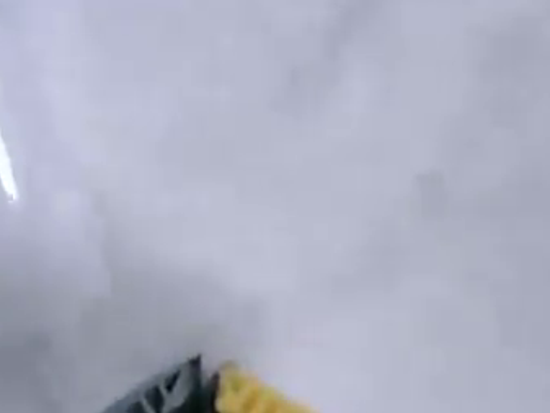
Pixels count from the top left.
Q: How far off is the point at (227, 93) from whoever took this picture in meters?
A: 0.111 m
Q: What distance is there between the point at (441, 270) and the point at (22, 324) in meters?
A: 0.072 m
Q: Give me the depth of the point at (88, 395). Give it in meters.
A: 0.131 m
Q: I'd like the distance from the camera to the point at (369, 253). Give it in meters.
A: 0.122 m
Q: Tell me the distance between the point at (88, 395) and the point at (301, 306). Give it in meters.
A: 0.043 m
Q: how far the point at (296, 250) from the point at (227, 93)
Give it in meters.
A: 0.028 m
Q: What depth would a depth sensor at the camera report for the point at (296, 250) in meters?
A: 0.121 m
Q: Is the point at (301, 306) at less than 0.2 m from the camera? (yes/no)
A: Yes
